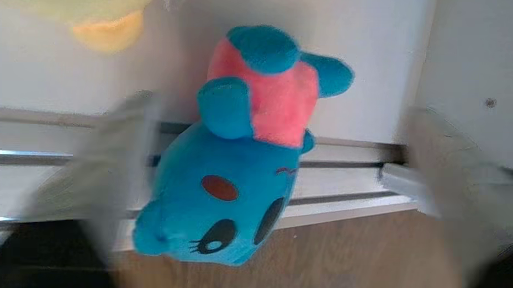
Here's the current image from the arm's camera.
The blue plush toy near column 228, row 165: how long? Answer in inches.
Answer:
approximately 6.0 inches
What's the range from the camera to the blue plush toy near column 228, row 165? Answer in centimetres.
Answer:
approximately 22.7 centimetres
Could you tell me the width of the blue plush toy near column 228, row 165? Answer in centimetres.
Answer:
approximately 8.1 centimetres
